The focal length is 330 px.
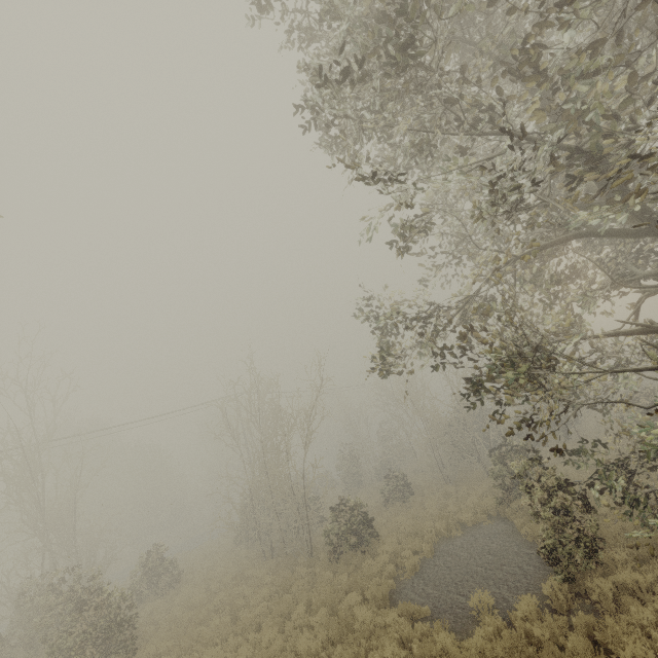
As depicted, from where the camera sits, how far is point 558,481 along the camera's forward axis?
815cm

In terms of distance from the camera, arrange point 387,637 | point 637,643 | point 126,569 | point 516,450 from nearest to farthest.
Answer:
point 637,643, point 387,637, point 516,450, point 126,569

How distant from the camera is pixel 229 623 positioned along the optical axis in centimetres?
1202

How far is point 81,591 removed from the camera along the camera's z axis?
45.3 ft

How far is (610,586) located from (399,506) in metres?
13.9

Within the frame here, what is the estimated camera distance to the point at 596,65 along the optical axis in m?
3.73

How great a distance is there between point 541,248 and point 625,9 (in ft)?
15.5

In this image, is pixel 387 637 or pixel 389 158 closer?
pixel 389 158

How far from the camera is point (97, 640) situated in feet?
39.5

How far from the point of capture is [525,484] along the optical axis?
8758 millimetres

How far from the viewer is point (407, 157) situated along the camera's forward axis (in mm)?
7238

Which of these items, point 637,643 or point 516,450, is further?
point 516,450

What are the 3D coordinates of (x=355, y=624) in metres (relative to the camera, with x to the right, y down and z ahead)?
(0.75, 8.41, 9.36)

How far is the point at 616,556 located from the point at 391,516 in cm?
1190

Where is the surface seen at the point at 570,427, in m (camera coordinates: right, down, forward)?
(16.87, 6.87, 23.02)

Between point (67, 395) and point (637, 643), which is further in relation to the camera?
point (67, 395)

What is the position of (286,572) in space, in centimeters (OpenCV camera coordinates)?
(-198, 1128, 1527)

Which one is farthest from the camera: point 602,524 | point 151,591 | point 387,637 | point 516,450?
point 151,591

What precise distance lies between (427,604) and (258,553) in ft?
44.1

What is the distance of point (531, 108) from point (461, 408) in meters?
19.3

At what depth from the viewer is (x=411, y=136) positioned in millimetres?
6113
